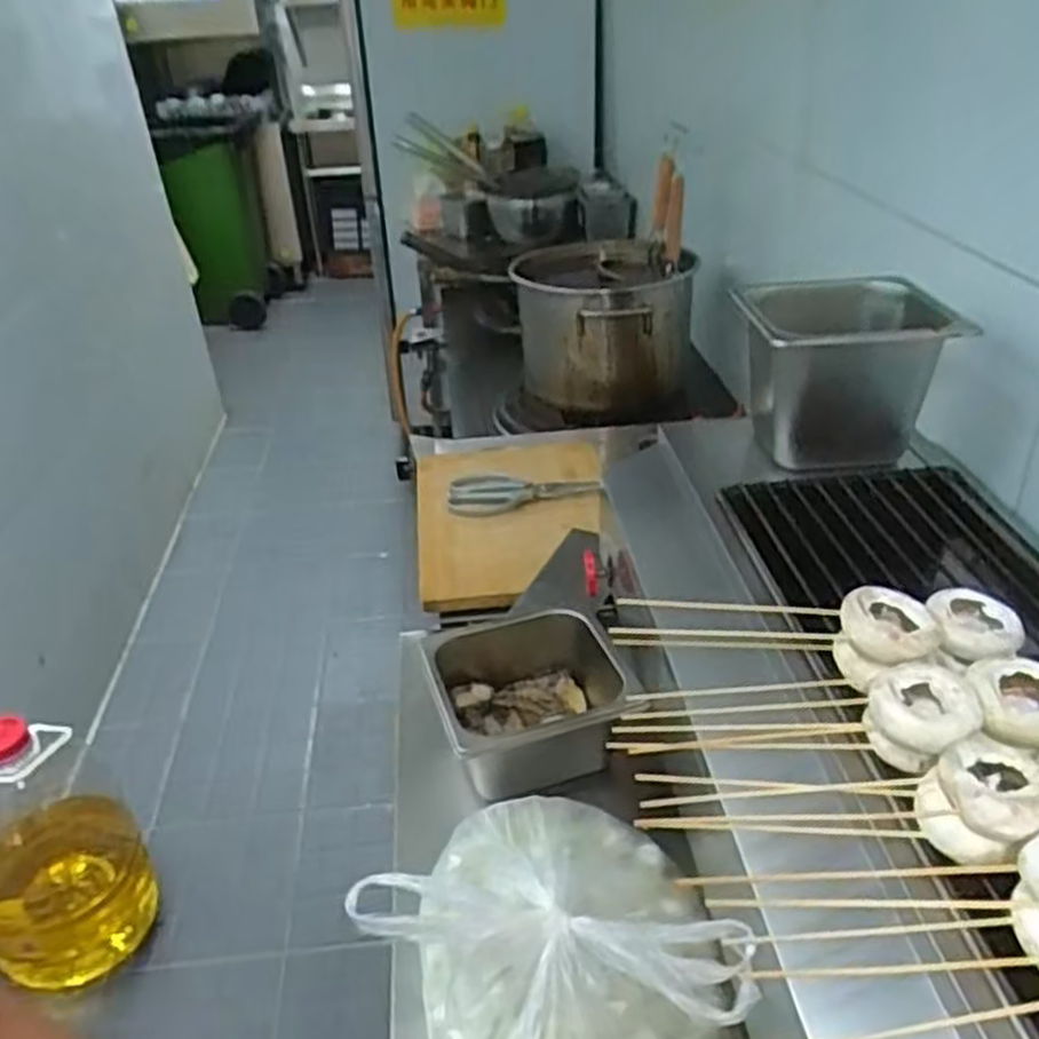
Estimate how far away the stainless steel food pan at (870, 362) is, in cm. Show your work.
Opposite edges: (746, 330), (981, 330)
Real span ≈ 21.3 cm
Span in pixels = 981 - 746 = 235 px
Focal length ≈ 880 px
Distance from the camera = focal length × real span / span in pixels = 880 × 21.3 / 235 = 79.8 cm
